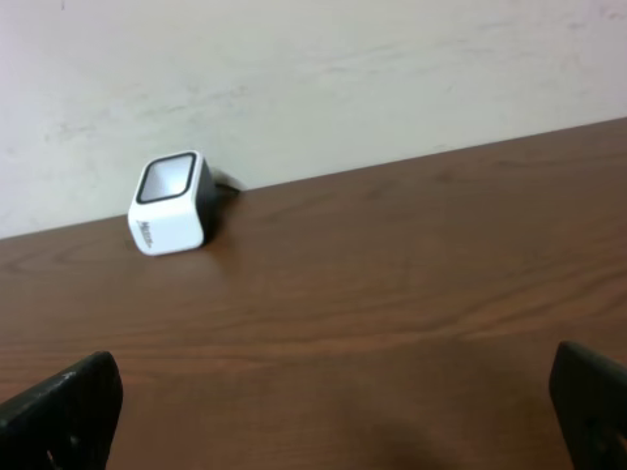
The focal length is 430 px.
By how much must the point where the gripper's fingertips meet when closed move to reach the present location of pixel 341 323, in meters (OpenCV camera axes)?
(0.020, 0.037, 0.249)

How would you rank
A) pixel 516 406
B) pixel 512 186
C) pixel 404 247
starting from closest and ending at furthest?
pixel 516 406 → pixel 404 247 → pixel 512 186

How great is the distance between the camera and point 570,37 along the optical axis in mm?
487

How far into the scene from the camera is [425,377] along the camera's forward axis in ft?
0.917

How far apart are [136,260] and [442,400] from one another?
40.6cm

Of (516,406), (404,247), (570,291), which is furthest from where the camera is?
(404,247)

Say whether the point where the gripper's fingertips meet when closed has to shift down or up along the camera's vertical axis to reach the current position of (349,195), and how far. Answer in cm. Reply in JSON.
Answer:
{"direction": "up", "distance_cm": 8.5}

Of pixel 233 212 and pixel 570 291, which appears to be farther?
pixel 233 212

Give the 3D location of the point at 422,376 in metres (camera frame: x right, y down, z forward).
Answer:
(0.073, 0.095, 0.281)

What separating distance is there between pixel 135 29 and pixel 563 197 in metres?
0.528

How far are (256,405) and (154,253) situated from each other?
0.928 ft

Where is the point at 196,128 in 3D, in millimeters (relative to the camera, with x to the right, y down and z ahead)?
(-159, -145, 584)

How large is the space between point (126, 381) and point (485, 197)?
1.271 ft

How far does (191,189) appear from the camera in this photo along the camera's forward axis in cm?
49.5

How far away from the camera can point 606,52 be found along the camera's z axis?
49.2 centimetres

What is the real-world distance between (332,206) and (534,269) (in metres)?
0.247

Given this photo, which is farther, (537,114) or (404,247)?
(537,114)

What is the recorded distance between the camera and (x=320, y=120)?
56.4cm

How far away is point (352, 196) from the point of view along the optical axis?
53.0cm

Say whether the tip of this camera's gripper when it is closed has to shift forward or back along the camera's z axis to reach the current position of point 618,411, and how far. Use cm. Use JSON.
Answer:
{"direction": "back", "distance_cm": 2.6}

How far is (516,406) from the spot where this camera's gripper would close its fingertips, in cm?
20.3

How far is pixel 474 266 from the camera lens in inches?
14.17

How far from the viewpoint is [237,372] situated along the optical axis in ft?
1.071

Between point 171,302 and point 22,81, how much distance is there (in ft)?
1.281

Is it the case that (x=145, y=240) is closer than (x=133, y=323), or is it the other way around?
(x=133, y=323)

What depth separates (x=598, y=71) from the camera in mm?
503

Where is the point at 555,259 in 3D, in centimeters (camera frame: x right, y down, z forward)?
(20.1, 2.0, 34.2)
